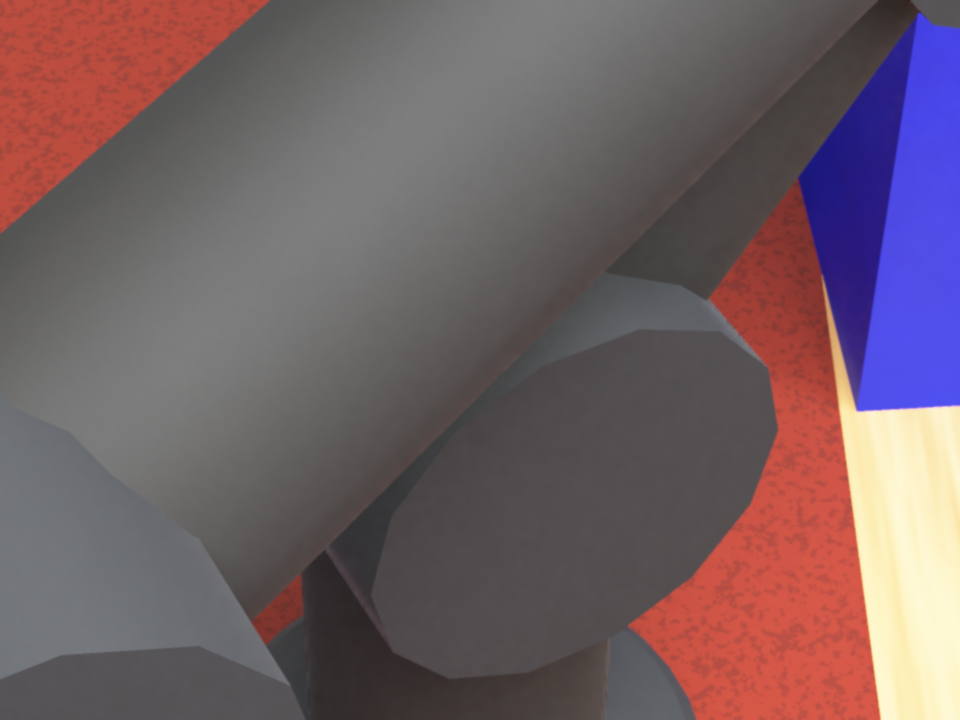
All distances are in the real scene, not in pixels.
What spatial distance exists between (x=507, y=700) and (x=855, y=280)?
0.242 m

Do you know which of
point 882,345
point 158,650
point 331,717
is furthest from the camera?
point 882,345

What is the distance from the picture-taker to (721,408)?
560 mm

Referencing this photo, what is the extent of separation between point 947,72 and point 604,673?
0.637ft

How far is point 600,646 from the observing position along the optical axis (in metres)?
0.638

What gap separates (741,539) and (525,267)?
0.357m

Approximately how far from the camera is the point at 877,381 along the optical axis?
0.815 m

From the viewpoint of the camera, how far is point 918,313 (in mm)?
795

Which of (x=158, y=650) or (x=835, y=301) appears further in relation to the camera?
(x=835, y=301)

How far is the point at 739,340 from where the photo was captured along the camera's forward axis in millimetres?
557

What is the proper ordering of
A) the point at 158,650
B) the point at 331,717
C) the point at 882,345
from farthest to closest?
1. the point at 882,345
2. the point at 331,717
3. the point at 158,650

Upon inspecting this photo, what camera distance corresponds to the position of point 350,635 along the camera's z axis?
2.025 ft

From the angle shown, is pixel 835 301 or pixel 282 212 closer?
pixel 282 212

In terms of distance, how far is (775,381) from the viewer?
83.2 centimetres

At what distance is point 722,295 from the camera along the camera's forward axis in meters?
0.858

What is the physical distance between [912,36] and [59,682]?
1.367 feet

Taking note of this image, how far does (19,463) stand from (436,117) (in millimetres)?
89

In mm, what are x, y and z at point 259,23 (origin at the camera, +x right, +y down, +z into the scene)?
(-36, -55, 450)

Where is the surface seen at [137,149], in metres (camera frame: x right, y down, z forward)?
(-0.054, -0.033, 0.433)

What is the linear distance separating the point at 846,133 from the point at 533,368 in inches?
12.45

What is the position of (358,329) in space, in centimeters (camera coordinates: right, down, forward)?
(-1.9, -0.5, 42.3)

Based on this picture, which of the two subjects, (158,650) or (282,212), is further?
(282,212)

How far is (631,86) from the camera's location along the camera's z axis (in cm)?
45.0
